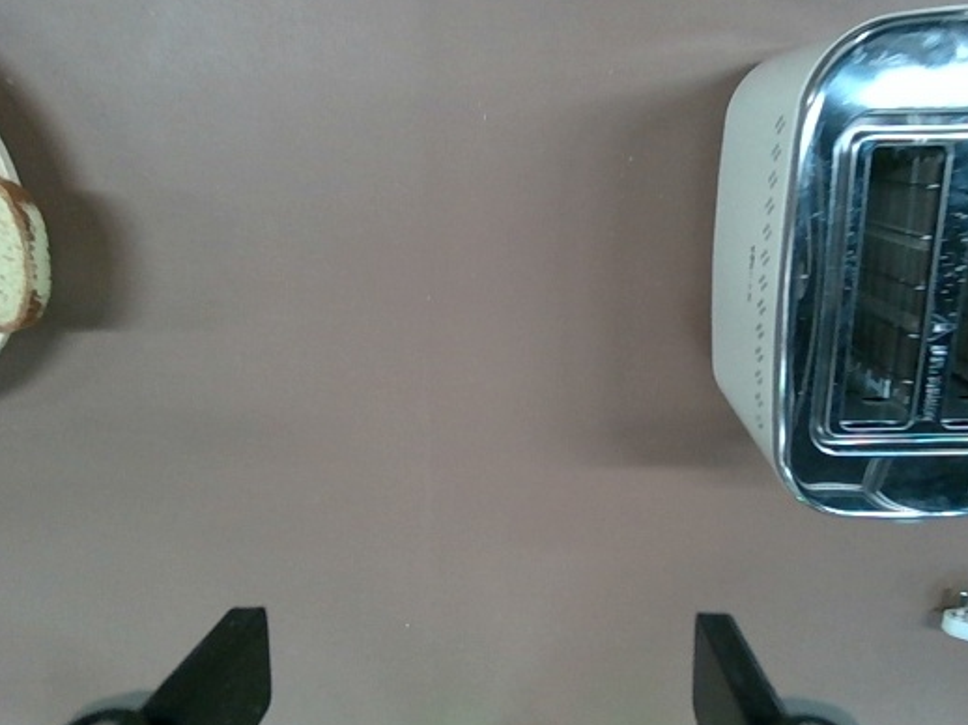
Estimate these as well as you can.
Compute the lateral displacement of the toaster at (924, 170) from the center of the fingertips.
(A) right: 20.3 centimeters
(B) left: 20.3 centimeters
A
What distance along the pointing axis separates the jaws from the toaster at (924, 170)?
(A) 9.2 centimeters
(B) 13.6 centimeters
(C) 20.2 centimeters
C
in my own camera frame should I move up or down so I'm pointing straight at the toaster at (924, 170)
(A) down
(B) up
B
